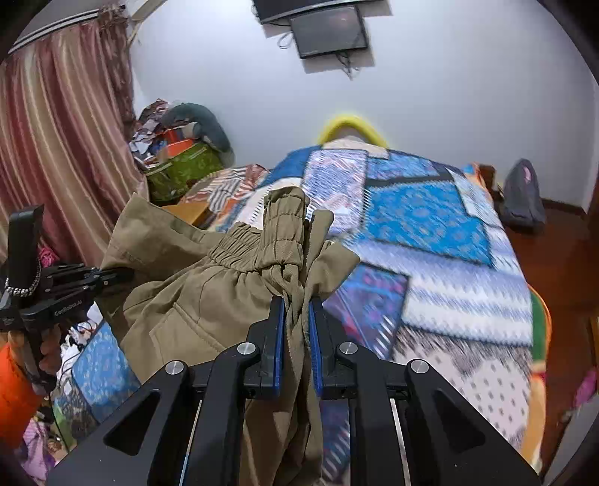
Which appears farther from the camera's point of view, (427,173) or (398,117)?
(398,117)

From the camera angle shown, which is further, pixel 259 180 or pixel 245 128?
pixel 245 128

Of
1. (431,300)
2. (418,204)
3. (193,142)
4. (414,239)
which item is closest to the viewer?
(431,300)

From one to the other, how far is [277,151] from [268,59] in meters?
0.684

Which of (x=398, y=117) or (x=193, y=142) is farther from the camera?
(x=193, y=142)

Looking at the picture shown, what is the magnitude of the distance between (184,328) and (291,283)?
9.4 cm

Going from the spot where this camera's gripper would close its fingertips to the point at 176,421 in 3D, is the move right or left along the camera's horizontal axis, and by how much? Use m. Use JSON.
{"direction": "left", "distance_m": 0.035}

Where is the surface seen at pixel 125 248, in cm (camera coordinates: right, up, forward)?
(-17.5, 0.0, 19.7)

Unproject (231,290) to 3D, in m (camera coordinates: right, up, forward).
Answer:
(-0.039, -0.027, 0.143)

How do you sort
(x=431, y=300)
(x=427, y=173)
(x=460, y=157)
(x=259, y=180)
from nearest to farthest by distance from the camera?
(x=431, y=300) → (x=427, y=173) → (x=259, y=180) → (x=460, y=157)

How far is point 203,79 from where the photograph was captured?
128.3cm

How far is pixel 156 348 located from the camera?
14.8cm

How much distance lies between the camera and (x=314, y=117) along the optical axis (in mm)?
1295

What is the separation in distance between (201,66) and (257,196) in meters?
1.427

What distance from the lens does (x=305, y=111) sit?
1.287 meters

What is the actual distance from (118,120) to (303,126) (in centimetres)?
153.9

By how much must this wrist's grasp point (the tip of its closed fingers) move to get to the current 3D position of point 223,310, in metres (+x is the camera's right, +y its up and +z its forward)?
(-0.044, -0.003, 0.008)

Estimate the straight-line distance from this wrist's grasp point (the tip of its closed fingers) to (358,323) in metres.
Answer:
0.169

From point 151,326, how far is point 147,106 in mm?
2184

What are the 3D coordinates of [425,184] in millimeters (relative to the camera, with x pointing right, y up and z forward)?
(306, 146, 456)

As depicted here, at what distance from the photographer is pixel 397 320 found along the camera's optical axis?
0.850 feet

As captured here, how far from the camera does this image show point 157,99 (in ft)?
4.851

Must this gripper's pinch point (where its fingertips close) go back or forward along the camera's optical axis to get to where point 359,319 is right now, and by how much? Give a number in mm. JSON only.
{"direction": "forward", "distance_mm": 141}

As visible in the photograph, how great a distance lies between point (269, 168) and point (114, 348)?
1588 millimetres

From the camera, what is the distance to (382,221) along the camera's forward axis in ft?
1.341

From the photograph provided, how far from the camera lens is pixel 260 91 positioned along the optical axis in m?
1.271

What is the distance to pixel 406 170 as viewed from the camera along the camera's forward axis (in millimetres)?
524
